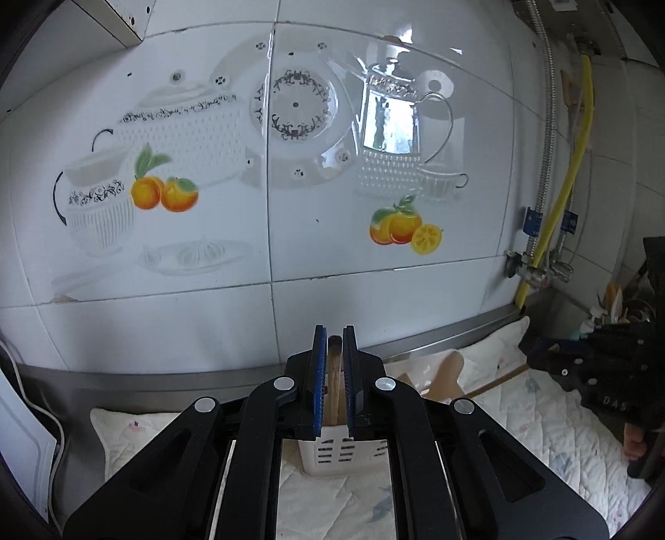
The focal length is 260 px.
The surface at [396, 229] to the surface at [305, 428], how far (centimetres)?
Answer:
22.8 cm
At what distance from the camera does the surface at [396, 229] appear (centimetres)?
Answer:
26.2 cm
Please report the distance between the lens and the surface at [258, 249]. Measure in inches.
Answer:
8.8 in
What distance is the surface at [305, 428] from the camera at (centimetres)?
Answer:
6.6 cm
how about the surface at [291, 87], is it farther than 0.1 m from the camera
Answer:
Yes
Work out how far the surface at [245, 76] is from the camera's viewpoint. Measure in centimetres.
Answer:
15.6 cm
